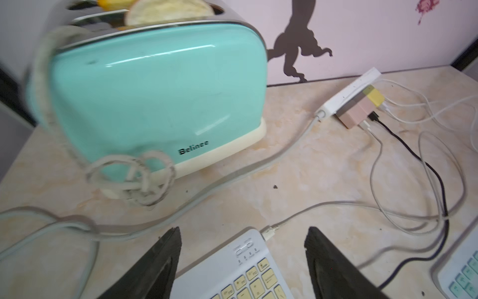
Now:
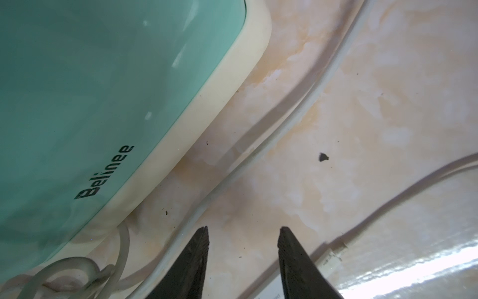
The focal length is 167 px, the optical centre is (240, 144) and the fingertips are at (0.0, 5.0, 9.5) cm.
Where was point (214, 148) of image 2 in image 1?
[226, 168]
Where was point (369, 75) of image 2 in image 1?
[297, 163]
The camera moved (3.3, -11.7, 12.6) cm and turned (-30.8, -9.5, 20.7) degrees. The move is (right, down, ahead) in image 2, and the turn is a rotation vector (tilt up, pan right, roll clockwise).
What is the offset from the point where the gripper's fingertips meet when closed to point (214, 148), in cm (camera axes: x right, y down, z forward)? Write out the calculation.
Same point in image 1: (226, 168)
Lens distortion: small
With the camera's turn undone = (226, 168) rotated by (30.8, 9.5, -20.7) degrees = (247, 75)
Parallax in y = 75 - 148 = -73 px
Pixels from centre = 75 - 144 = -69 px
Depth = (focal length · move down - pixels from centre · move ahead) / parallax = (167 · (-11.7) - (-69) · 12.6) / (-73) = (-1953.9 - (-869.4)) / (-73) = -1084.5 / (-73) = 14.9 cm
Right of the camera = (x - centre x) · depth / focal length = (214 - 240) · 14.9 / 167 = -2.3 cm
Down from the camera = (y - centre y) · depth / focal length = (148 - 144) · 14.9 / 167 = 0.4 cm
From the fingertips = (right, down, depth) - fingertips = (-2.3, 0.4, 14.9) - (0.0, 5.0, 9.5) = (-2.3, -4.6, 5.4) cm
Between the fingers? no
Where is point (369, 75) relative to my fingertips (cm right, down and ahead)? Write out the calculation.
Same point in image 1: (297, 163)
Lens distortion: small
With the camera's turn undone = (297, 163) rotated by (30.8, 9.5, -20.7) degrees = (326, 34)
Parallax in x = 326 - 369 = -43 px
Pixels from centre = 326 - 240 = 86 px
Depth = (focal length · move right - pixels from centre · move ahead) / parallax = (167 · 3.3 - 86 · 12.6) / (-43) = (551.1 - 1083.6) / (-43) = -532.5 / (-43) = 12.4 cm
Right of the camera ≈ 9.6 cm
Down from the camera ≈ -4.7 cm
From the fingertips = (right, down, depth) - fingertips = (9.6, -4.7, 12.4) - (0.0, 5.0, 9.5) = (9.6, -9.7, 2.9) cm
Between the fingers? no
